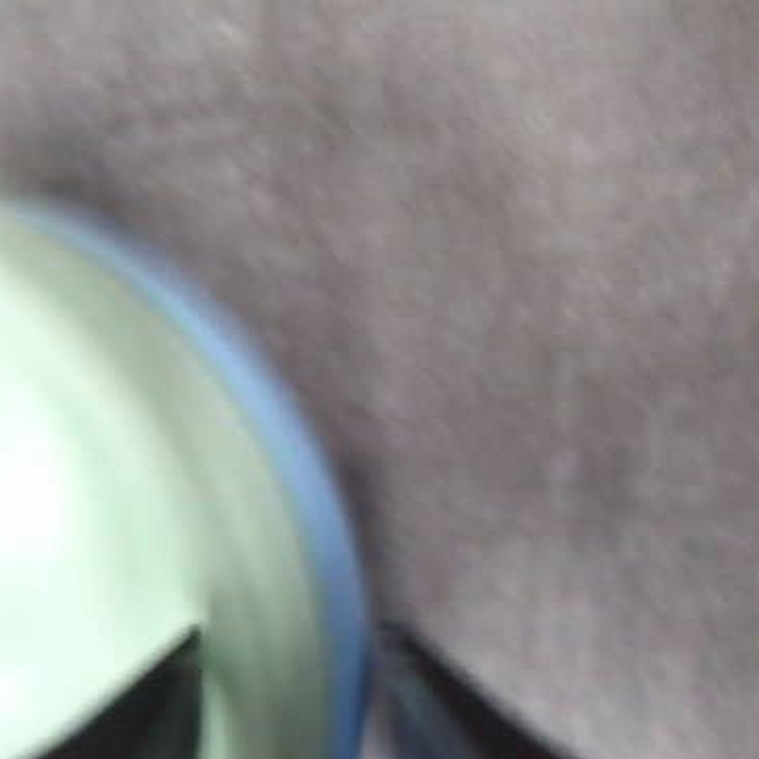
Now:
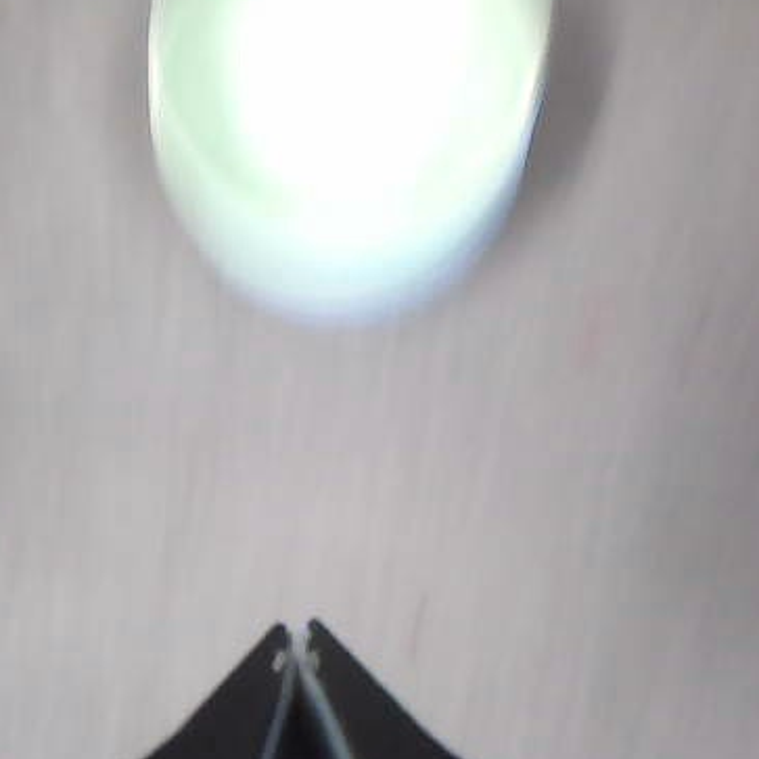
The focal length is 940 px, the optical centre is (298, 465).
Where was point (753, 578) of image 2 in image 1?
out of view
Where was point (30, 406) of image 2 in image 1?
out of view
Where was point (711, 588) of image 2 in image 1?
out of view
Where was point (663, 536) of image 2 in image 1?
out of view
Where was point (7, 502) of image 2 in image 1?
out of view
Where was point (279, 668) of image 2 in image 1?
on the gripper
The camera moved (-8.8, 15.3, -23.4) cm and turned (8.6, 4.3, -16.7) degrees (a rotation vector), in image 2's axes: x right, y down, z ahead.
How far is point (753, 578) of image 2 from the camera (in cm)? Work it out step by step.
In image 1: out of view, so can't triangulate
Depth by eye ≈ 34.5 cm
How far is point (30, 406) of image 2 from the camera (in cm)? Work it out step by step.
In image 1: out of view, so can't triangulate
Depth by eye ≈ 41.9 cm
